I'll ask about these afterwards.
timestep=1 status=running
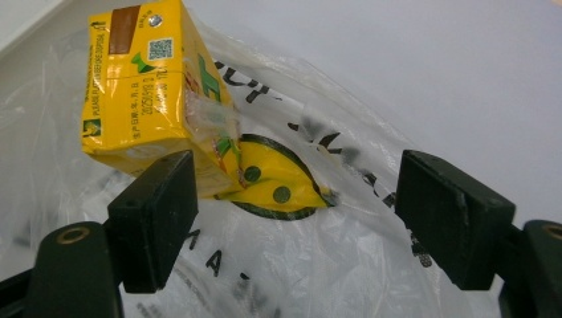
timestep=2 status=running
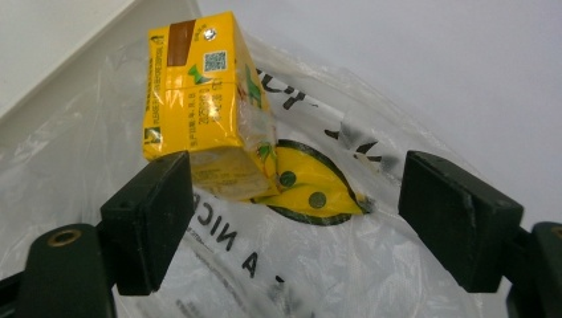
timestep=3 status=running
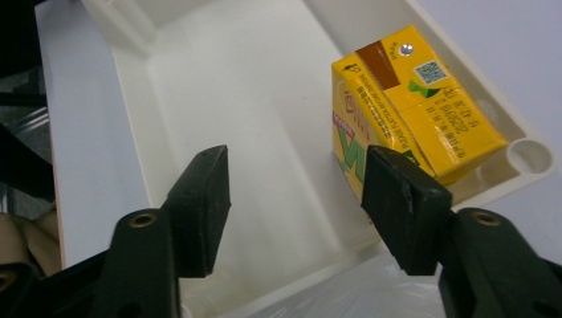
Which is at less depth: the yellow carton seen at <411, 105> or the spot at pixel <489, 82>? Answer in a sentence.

Of the yellow carton seen at <411, 105> and the spot at pixel <489, 82>, nearest the camera position is the yellow carton seen at <411, 105>.

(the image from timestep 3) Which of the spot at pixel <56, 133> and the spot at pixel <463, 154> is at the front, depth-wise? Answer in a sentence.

Between the spot at pixel <56, 133> and the spot at pixel <463, 154>, the one more in the foreground is the spot at pixel <463, 154>.

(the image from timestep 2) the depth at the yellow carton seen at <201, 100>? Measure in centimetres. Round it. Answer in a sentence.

The yellow carton seen at <201, 100> has a depth from the camera of 11 cm.

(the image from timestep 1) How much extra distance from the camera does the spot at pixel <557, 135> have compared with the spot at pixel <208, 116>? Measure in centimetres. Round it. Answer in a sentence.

Taking the spot at pixel <208, 116> as the reference, the spot at pixel <557, 135> is farther away by 6 cm.

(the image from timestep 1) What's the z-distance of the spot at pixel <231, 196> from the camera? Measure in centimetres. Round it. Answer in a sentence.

As far as I can tell, the spot at pixel <231, 196> is 20 cm from the camera.

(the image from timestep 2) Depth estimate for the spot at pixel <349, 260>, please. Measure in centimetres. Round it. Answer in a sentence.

The range from the camera to the spot at pixel <349, 260> is 19 cm.

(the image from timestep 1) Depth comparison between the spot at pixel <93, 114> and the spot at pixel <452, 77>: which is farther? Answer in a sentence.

Between the spot at pixel <452, 77> and the spot at pixel <93, 114>, the one that lies farther from the camera is the spot at pixel <452, 77>.

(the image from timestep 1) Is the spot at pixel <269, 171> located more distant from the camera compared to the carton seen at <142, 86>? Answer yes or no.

Yes.

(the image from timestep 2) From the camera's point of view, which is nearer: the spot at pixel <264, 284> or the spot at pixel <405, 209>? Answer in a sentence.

Comparing the spot at pixel <264, 284> with the spot at pixel <405, 209>, the nearer to the camera is the spot at pixel <405, 209>.

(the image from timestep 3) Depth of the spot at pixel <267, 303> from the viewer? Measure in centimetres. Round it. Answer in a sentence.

In camera coordinates, the spot at pixel <267, 303> has a depth of 12 cm.

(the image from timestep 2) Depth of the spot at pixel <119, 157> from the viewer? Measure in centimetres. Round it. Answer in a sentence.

Seen from the camera, the spot at pixel <119, 157> lies at a depth of 21 cm.

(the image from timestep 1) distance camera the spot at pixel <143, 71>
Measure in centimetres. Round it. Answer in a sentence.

The depth of the spot at pixel <143, 71> is 11 cm.

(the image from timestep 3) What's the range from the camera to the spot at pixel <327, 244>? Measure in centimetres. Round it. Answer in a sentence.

Along the camera's viewing axis, the spot at pixel <327, 244> is 20 cm out.

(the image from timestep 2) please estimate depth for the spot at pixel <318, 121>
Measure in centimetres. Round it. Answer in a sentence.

From the lens, the spot at pixel <318, 121> is about 21 cm away.

